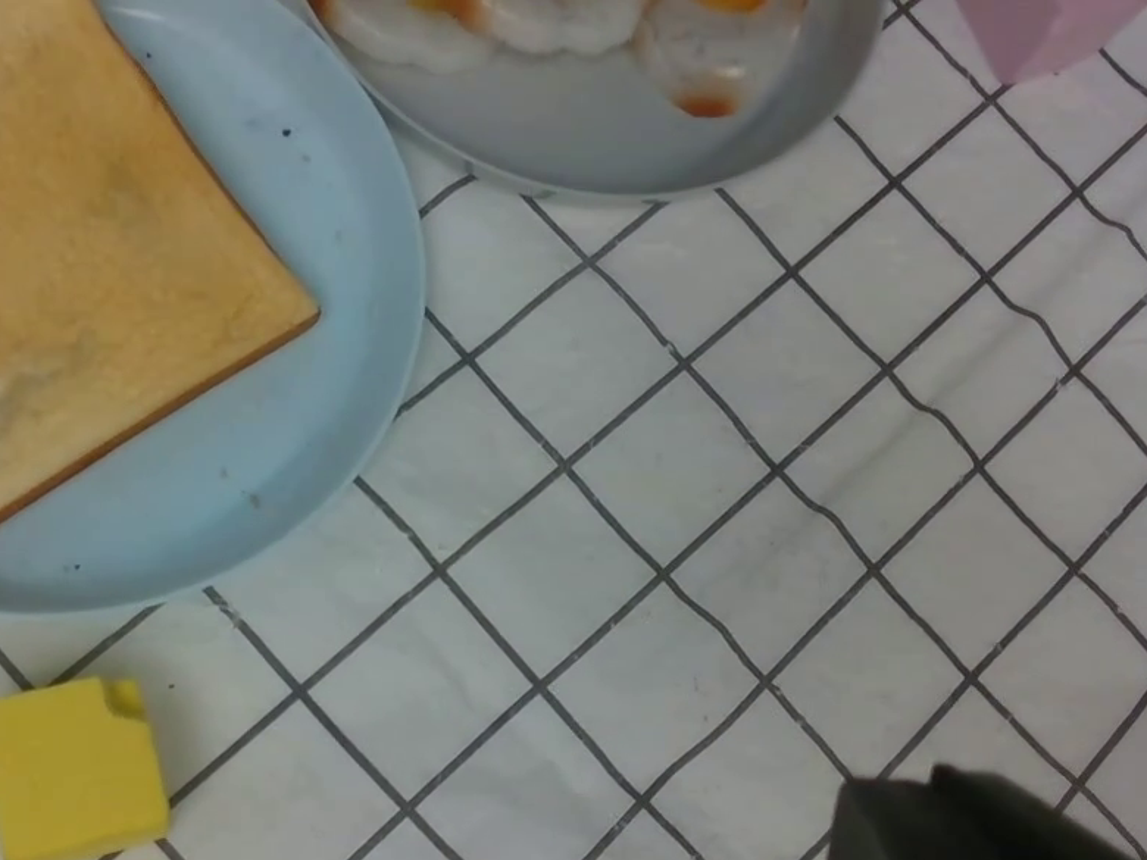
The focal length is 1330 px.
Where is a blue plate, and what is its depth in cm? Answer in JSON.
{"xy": [212, 482], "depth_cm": 34.0}
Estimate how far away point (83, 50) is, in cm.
33.6
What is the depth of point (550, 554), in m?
0.355
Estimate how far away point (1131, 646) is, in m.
0.382
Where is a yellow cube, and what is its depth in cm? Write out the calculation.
Location: (75, 784)
Opposite edges: (52, 686), (91, 855)
Apparent span = sqrt((91 - 52)^2 + (855 - 686)^2) = 173 px
Physical span ≈ 3.7 cm
Depth = focal length * physical span / apparent span = 1330 * 3.7 / 173 = 28.4 cm
